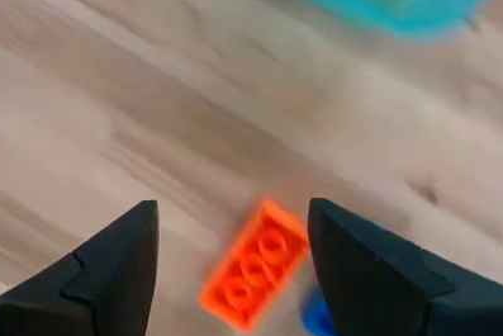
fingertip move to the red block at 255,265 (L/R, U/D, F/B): Right 1.8 centimetres, then down 7.9 centimetres, then forward 8.4 centimetres.
